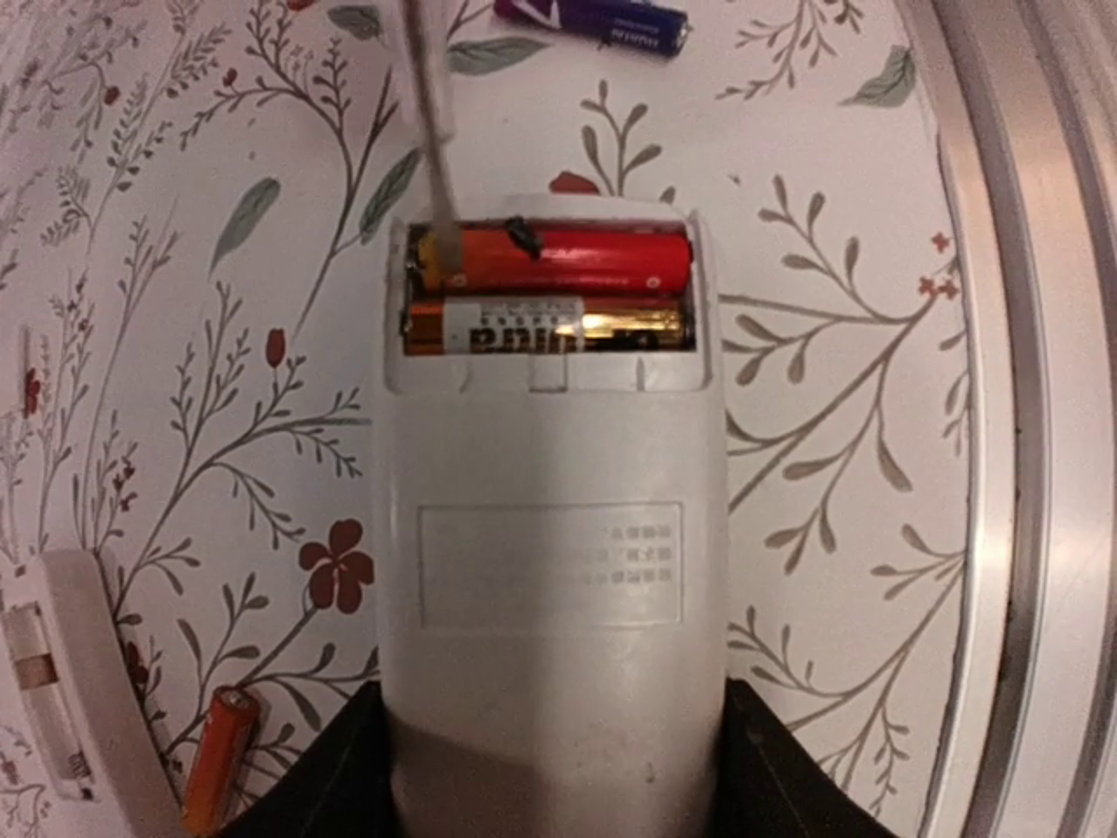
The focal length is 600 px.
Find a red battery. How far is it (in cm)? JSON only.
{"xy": [576, 261], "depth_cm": 9.0}
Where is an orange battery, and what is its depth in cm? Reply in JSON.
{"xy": [234, 711], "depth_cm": 10.1}
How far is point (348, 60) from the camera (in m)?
0.125
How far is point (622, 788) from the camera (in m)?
0.077
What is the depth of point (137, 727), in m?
0.106
